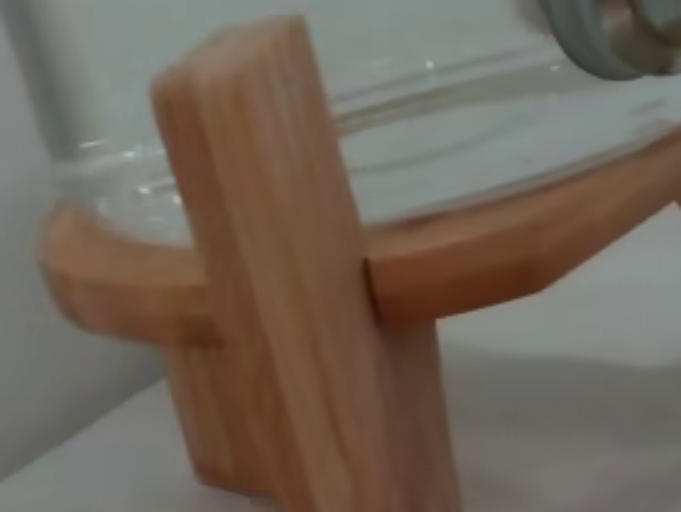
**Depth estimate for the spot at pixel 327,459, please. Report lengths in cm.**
21.8 cm.

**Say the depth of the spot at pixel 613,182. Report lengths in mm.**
246 mm.

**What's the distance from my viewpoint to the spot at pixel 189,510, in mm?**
393 mm.

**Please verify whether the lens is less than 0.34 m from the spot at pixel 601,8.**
Yes.

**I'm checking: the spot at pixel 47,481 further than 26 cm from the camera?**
Yes.

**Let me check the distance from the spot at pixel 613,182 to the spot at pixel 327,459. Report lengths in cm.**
6.8 cm.

